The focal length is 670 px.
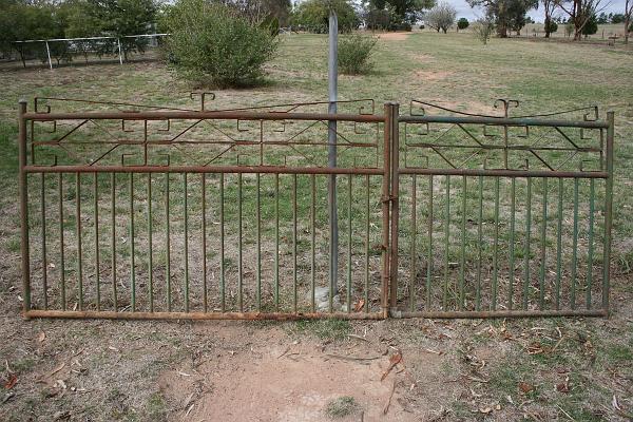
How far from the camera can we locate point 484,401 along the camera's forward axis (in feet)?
11.0

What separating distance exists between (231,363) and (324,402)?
0.62 metres

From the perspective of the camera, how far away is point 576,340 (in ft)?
13.0

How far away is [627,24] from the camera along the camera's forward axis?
42000mm

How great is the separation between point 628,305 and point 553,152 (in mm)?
5866

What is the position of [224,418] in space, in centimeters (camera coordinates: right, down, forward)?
(-44, 100, 323)

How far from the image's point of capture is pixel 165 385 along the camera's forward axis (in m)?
3.46

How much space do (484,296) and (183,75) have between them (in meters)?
12.3

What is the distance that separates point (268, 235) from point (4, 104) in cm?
923

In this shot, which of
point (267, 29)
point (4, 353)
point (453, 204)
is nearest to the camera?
point (4, 353)

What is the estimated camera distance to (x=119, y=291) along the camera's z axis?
456cm

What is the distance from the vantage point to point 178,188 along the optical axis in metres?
7.48

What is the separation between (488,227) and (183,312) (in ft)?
10.6

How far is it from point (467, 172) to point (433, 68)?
725 inches

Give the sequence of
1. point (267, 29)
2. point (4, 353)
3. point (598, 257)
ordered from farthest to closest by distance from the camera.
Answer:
point (267, 29) > point (598, 257) > point (4, 353)

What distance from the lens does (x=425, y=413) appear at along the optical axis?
3.28 meters

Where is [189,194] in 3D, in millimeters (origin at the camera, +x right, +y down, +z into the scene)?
(-1366, -176, 7223)

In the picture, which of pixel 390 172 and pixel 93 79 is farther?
pixel 93 79

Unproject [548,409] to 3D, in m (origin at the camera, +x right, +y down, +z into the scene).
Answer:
(1.13, 0.97, 3.29)

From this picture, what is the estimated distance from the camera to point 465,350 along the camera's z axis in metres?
3.84

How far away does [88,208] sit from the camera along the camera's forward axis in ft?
21.8

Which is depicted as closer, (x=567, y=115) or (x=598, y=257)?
(x=598, y=257)

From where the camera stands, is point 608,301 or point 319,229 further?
point 319,229
